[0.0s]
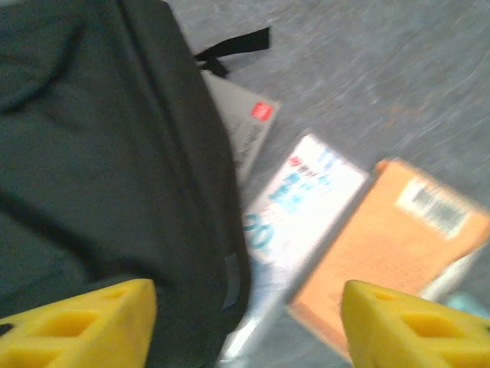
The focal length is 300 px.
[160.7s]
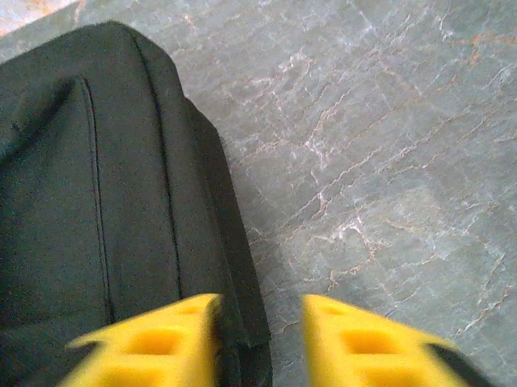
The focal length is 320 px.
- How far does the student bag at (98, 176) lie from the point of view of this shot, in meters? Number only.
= 0.151
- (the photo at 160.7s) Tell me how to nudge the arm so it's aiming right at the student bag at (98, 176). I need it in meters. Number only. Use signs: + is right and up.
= (-0.079, 0.013)
